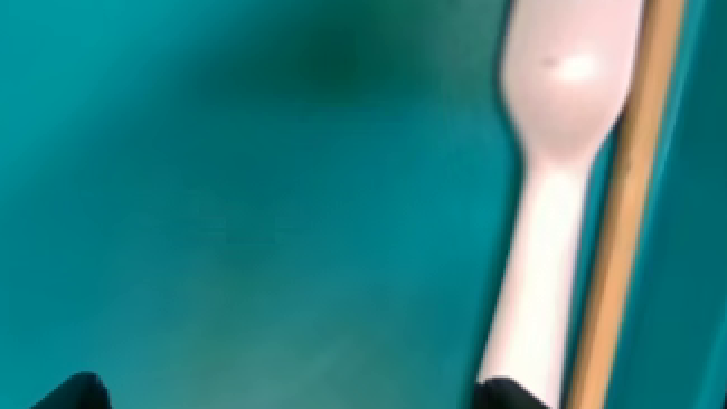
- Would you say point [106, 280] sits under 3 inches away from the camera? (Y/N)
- N
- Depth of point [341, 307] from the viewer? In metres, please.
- 0.173 metres
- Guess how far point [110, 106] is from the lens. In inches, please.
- 6.5 inches
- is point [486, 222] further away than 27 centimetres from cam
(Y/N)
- N
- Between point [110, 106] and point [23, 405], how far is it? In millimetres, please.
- 81 millimetres
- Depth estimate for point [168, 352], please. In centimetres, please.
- 17.7 centimetres
